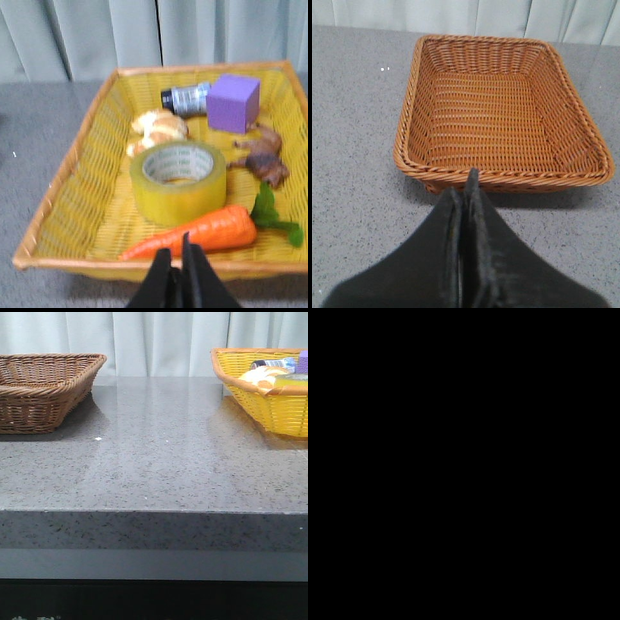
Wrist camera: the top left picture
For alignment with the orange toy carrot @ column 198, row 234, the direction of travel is right.
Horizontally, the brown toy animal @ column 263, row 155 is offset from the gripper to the right.
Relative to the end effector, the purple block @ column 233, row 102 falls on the right.
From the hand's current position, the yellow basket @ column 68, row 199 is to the left.
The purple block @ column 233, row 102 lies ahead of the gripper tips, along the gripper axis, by 41 centimeters.
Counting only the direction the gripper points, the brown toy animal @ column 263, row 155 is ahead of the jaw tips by 33 centimeters.
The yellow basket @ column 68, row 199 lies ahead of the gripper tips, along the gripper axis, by 27 centimeters.
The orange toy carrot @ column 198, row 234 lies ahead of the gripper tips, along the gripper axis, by 22 centimeters.
